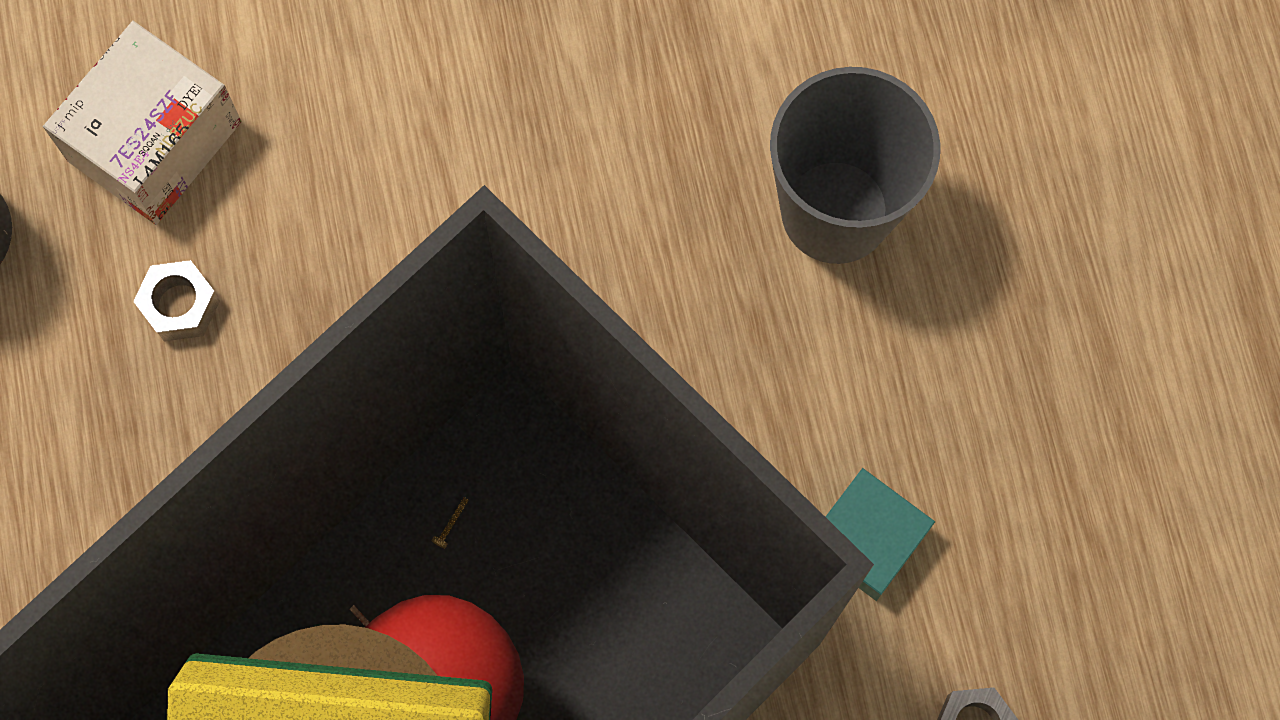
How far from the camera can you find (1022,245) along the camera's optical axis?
1038 millimetres

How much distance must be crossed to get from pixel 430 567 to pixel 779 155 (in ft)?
0.800

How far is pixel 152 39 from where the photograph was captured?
1.009m

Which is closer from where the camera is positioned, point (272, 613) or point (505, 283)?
point (505, 283)

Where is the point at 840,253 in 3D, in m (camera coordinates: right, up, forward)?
(0.093, 0.049, 1.008)

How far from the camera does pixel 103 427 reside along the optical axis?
1011 mm

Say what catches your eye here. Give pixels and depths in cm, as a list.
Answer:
- bolt (450, 525): 99.3 cm
- cup (851, 160): 103.9 cm

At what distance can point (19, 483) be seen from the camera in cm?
100.4

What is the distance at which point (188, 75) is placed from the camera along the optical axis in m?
1.004

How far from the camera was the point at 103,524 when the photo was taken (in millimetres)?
999

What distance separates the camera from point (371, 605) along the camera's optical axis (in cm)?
98.8

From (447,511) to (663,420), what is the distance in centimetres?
19.1

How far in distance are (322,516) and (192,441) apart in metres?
0.086

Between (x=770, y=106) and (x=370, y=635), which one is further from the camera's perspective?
(x=770, y=106)

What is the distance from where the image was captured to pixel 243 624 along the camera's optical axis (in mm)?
985

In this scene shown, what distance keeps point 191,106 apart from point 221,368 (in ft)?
0.400

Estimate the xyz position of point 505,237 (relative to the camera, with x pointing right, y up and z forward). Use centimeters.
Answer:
(-5.0, 4.6, 81.5)

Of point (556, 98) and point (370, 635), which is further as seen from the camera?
point (556, 98)
